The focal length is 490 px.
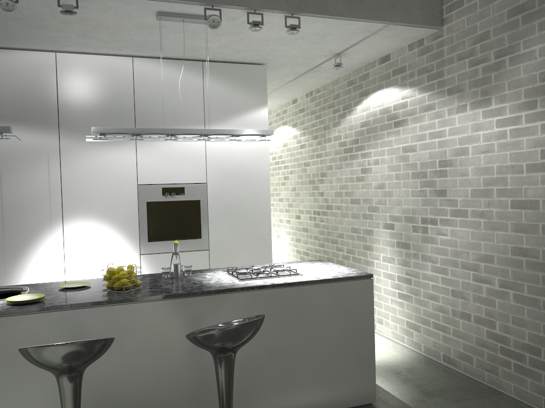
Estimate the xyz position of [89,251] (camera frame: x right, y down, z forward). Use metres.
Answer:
(-1.76, 0.46, 4.76)

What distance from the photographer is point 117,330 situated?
9.97 feet

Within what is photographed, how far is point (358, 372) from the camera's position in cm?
363

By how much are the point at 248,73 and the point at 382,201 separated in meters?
1.99

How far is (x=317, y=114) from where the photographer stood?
6738 millimetres

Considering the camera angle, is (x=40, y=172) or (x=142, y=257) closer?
(x=40, y=172)

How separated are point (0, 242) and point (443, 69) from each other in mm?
4267

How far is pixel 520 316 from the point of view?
3648 millimetres

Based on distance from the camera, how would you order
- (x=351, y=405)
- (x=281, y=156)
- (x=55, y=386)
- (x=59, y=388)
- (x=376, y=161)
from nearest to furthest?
(x=59, y=388) → (x=55, y=386) → (x=351, y=405) → (x=376, y=161) → (x=281, y=156)

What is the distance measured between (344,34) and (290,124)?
10.6 ft

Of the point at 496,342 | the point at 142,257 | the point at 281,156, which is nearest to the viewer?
the point at 496,342

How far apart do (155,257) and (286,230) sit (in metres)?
3.31

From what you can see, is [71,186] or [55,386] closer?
[55,386]

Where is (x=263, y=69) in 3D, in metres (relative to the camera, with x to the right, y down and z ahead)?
(-0.10, -1.46, 5.34)

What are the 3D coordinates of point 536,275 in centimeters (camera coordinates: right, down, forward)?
(187, 51, 351)

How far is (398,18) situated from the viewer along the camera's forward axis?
4.17 meters

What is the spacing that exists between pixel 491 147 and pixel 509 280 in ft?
3.36

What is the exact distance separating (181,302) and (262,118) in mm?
2721

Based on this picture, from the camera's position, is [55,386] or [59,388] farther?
[55,386]

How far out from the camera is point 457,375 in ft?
13.8

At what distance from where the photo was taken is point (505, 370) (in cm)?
380

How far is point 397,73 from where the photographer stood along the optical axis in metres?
4.98

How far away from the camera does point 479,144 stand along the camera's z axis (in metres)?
3.97
